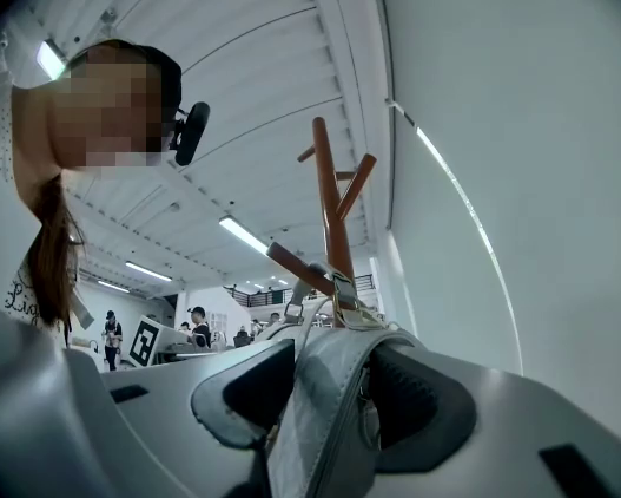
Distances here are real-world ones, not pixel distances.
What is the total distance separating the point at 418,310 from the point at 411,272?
1.320 ft

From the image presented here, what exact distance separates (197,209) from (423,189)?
8.542ft

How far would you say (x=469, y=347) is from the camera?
1.929 feet

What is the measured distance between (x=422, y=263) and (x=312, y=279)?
4.579ft

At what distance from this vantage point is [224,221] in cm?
200.4

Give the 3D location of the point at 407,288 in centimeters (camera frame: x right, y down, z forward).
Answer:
(117.3, 48.3, 194.9)

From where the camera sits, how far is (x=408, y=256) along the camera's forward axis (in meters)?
1.661

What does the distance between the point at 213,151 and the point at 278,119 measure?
2.346 feet

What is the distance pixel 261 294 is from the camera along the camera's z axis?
5.480 metres

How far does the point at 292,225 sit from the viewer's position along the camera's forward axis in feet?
9.320

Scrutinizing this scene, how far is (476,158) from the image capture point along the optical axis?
396 millimetres

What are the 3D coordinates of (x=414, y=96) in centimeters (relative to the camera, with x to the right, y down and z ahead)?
(49.9, -78.2, 64.8)

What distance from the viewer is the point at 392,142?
3.958 feet

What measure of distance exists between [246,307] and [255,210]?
4355 millimetres

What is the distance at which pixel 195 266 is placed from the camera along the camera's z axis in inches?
152.89

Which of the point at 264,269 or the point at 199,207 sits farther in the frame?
the point at 264,269

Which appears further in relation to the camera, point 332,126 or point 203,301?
point 203,301

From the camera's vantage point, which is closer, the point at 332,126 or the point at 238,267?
the point at 332,126

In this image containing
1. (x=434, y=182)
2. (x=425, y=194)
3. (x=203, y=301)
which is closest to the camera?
(x=434, y=182)

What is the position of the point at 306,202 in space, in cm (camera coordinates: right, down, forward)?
(-5.2, -62.3, 235.1)

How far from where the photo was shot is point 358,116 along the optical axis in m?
1.178

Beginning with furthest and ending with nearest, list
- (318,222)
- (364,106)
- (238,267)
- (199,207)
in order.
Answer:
(238,267) → (318,222) → (199,207) → (364,106)

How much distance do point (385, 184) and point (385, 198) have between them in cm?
21.9
